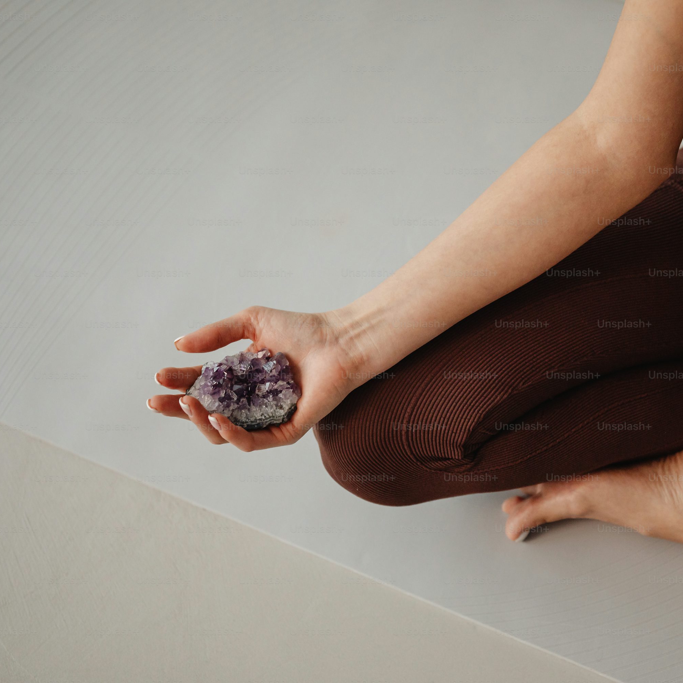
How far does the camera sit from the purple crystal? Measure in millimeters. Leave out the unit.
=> 610
